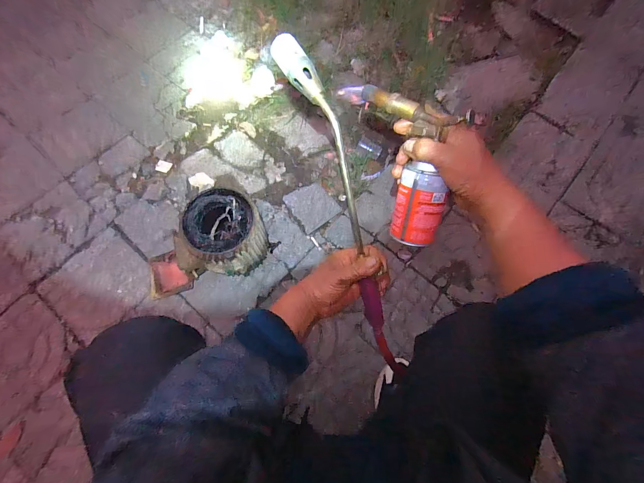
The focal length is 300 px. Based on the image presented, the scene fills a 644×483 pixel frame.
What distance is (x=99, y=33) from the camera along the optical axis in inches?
47.42

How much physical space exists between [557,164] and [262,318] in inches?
46.38

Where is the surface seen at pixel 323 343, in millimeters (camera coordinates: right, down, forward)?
(4, 272, 807)

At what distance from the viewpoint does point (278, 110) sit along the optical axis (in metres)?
1.07

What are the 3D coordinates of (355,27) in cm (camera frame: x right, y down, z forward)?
(12.6, -81.1, 114.4)

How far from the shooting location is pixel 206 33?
1221 mm

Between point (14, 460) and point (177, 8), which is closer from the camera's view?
point (14, 460)

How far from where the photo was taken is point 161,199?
94.2cm

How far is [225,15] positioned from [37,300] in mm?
1227

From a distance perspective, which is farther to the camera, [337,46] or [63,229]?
[337,46]

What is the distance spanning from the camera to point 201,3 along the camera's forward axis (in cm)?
125.5

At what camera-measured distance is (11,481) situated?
707 millimetres

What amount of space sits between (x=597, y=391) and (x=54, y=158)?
4.595ft

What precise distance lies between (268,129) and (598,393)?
105.0 cm

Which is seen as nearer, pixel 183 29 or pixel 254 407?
pixel 254 407

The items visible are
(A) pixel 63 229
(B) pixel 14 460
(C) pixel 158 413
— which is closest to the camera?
(C) pixel 158 413

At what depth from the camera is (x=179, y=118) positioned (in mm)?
1081

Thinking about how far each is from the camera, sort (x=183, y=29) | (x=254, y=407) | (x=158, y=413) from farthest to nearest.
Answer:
(x=183, y=29) > (x=254, y=407) > (x=158, y=413)

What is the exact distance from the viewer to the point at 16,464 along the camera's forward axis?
28.33 inches

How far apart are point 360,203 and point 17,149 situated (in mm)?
1159

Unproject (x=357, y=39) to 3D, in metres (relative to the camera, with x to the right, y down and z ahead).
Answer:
(0.136, -0.764, 1.141)

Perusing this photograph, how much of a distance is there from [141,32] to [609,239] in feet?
6.00

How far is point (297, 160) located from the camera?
3.370 ft
